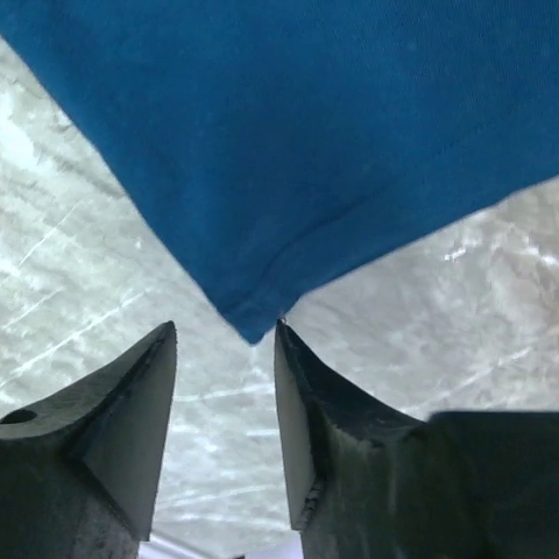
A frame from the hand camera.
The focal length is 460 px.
Identify whether the navy cloth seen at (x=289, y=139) is left or right of the gripper in the image.
Answer:
right
How far does the hand need to go straight ahead to be even with the navy cloth? (Unit: inches) Just the number.
Answer:
1.8
